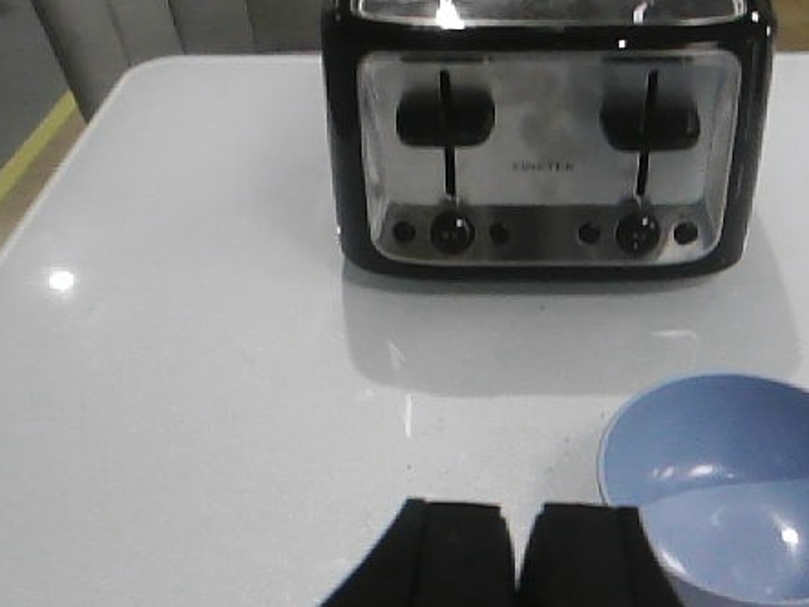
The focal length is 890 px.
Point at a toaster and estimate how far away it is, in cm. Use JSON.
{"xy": [539, 121], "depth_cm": 51.2}
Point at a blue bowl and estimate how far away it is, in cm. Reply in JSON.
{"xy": [766, 496], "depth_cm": 45.5}
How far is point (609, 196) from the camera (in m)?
0.547
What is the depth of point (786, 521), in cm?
44.7
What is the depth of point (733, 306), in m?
0.579
